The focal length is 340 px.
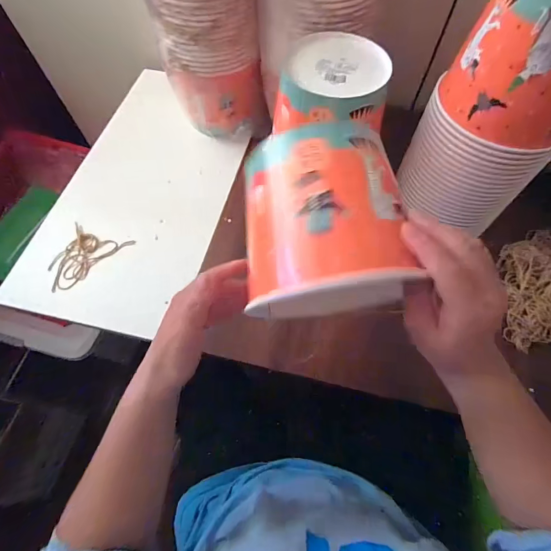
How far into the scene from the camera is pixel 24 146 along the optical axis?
104.6 cm

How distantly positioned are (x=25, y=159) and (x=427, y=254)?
4.050 ft

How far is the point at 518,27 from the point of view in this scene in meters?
0.31

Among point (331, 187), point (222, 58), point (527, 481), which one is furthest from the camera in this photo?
point (222, 58)

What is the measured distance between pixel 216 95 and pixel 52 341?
729 millimetres

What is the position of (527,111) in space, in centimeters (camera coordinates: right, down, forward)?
(25.8, -16.9, 35.3)

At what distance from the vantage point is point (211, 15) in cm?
47.9

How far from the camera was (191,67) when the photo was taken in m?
0.54

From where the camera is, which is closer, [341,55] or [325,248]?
[325,248]

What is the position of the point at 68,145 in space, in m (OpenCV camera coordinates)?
(-0.688, -0.431, 1.144)

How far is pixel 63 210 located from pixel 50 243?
6.8 centimetres

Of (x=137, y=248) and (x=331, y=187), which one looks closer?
(x=331, y=187)

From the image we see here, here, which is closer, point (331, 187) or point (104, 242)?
point (331, 187)

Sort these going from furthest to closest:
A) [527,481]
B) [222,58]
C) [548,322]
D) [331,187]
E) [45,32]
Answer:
[45,32], [222,58], [548,322], [527,481], [331,187]

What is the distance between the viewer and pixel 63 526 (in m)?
0.31

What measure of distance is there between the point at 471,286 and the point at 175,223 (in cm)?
47.0

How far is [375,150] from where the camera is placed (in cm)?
27.2

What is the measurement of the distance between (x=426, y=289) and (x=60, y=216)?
0.58 m

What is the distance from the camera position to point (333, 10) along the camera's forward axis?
1.472 feet

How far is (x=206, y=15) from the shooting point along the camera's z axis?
0.48m

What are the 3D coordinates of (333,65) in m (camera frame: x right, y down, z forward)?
(0.072, -0.260, 0.426)

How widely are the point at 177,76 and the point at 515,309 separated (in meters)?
0.63

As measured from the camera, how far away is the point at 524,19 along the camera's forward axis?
308 millimetres
